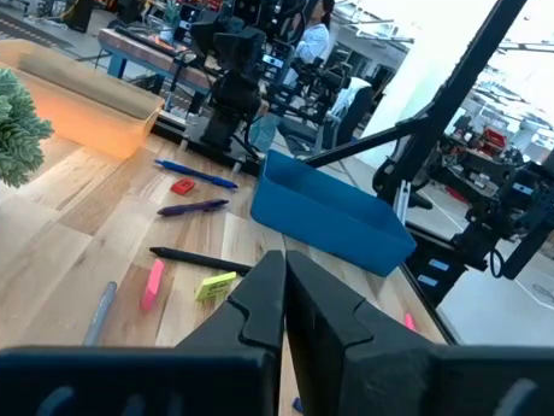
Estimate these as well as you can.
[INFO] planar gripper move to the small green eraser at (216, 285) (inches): left: 2, then down: 6
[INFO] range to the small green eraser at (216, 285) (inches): 15
